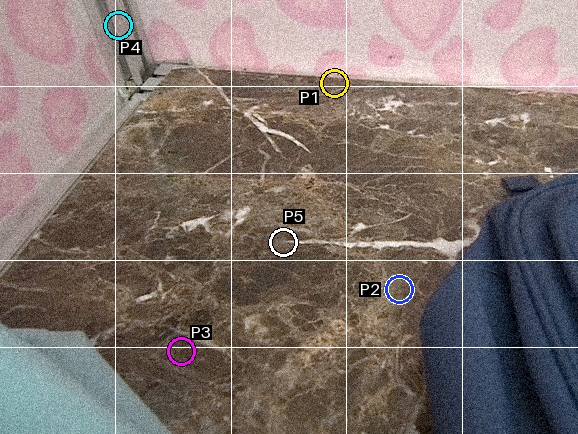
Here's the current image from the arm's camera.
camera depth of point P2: 24.0 cm.
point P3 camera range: 23.4 cm.
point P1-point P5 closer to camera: Point P5.
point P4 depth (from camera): 46.0 cm.
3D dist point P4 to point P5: 30.3 cm.
